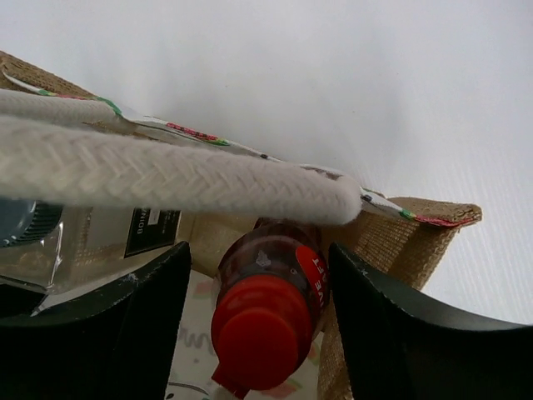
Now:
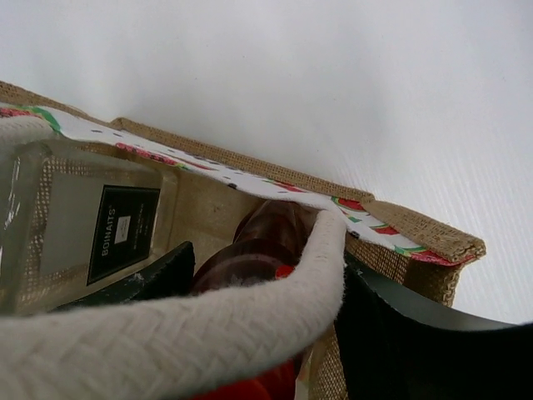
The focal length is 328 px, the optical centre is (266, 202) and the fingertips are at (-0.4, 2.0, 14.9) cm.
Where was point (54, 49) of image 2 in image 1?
[101, 58]
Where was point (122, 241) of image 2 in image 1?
[154, 223]
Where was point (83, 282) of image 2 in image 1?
[120, 256]
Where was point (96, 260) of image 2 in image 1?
[132, 236]
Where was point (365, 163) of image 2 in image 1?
[380, 169]
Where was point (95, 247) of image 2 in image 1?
[131, 229]
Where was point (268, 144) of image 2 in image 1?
[289, 148]
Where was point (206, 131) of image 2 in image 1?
[232, 135]
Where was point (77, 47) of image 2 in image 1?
[121, 57]
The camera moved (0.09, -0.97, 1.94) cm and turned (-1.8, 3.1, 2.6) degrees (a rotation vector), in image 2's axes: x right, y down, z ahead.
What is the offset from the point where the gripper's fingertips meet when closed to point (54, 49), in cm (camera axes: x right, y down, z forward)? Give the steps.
Match in image 1: (101, 58)
Lens distortion: small
With the camera's turn undone = (101, 58) rotated by (1.8, -3.1, -2.6) degrees = (69, 49)
Shift in x = 69 - 54 = 15 px
Pixels from centre = 69 - 266 = -197 px
Depth = (focal length * move right - pixels from centre * move ahead) / shift = (328 * 0.09 - (-197) * 1.94) / 15 = (29.52 - (-382.18)) / 15 = 411.7 / 15 = 27.4 cm
Right of the camera: about -18.0 cm
Down from the camera: about -13.1 cm
Offset = (right, down, depth) - fingertips = (-18.0, -13.1, 27.4) - (-0.4, 2.0, 14.9) = (-17.6, -15.1, 12.5) cm
Would the fingertips close on that exact spot? no
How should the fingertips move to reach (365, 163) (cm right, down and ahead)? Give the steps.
Match in image 1: (380, 169)
Lens distortion: small
With the camera's turn undone = (380, 169) rotated by (1.8, -3.1, -2.6) degrees = (359, 155)
Shift in y = 155 - 163 = -8 px, too small to triangulate
Depth by eye: about 26.4 cm
Right of the camera = (x - centre x) * depth / focal length = (365 - 266) * 26.4 / 328 = 8.0 cm
Down from the camera = (y - centre y) * depth / focal length = (163 - 202) * 26.4 / 328 = -3.1 cm
Offset = (right, down, depth) - fingertips = (8.0, -3.1, 26.4) - (-0.4, 2.0, 14.9) = (8.4, -5.1, 11.5) cm
Would the fingertips close on that exact spot? no
